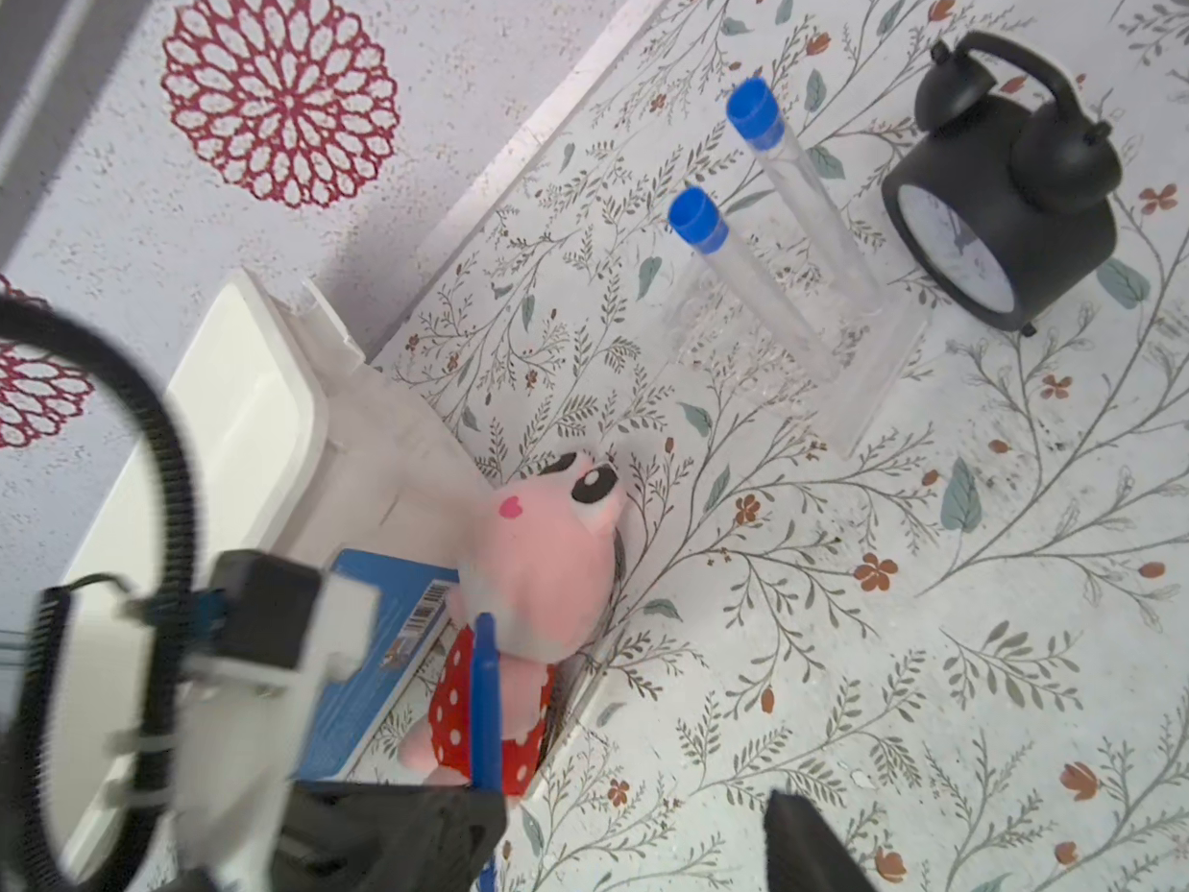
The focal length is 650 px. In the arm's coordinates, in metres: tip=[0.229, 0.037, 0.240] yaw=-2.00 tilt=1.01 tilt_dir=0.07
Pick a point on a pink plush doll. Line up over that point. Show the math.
Pink plush doll: pixel (537, 568)
Spot straight below the gripper: (955, 764)
Error right in the picture ≈ -0.168 m
Error up in the picture ≈ 0.088 m
Picture right, in the arm's axes = (cos(yaw), sin(yaw)) = (cos(-2.00), sin(-2.00)) = (-0.416, -0.909)
Picture up, in the arm's axes = (-sin(yaw), cos(yaw)) = (0.909, -0.416)
Move = error right * picture right + error up * picture up = -0.168 * (-0.416, -0.909) + 0.088 * (0.909, -0.416) = (0.150, 0.116) m
New position = tip + move = (0.229, 0.037) + (0.150, 0.116) = (0.379, 0.153) m
Length of the move = sqrt(0.150^2 + 0.116^2) = 0.190 m
Lined up already (within 0.02 m)? 0.190 >= 0.02, so no
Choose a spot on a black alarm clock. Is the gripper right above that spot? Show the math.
Black alarm clock: pixel (998, 193)
Spot straight below the gripper: (955, 764)
Error right in the picture ≈ 0.065 m
Error up in the picture ≈ 0.186 m
Picture right, in the arm's axes = (cos(yaw), sin(yaw)) = (cos(-2.00), sin(-2.00)) = (-0.416, -0.909)
Picture up, in the arm's axes = (-sin(yaw), cos(yaw)) = (0.909, -0.416)
Move = error right * picture right + error up * picture up = 0.065 * (-0.416, -0.909) + 0.186 * (0.909, -0.416) = (0.142, -0.136) m
New position = tip + move = (0.229, 0.037) + (0.142, -0.136) = (0.371, -0.099) m
Length of the move = sqrt(0.142^2 + (-0.136)^2) = 0.197 m
Lined up (within 0.02 m)? 0.197 >= 0.02, so no
